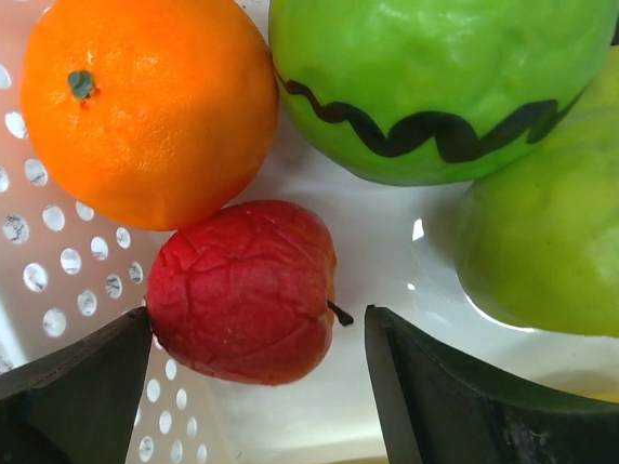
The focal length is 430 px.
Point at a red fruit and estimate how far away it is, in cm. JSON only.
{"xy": [240, 283], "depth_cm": 12.4}
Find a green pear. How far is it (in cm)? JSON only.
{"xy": [538, 232], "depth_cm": 10.5}
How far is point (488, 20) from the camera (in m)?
0.078
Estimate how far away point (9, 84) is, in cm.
12.5
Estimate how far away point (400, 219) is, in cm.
16.7
